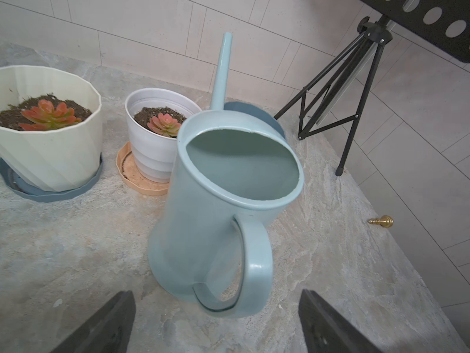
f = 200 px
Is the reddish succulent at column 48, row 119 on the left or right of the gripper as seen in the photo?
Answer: left
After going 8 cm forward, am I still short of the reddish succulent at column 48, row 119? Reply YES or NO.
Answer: YES
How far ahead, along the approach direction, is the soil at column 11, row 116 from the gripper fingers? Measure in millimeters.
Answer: 206 mm
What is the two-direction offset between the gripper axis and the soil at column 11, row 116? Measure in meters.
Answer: left: 0.270 m, up: 0.047 m
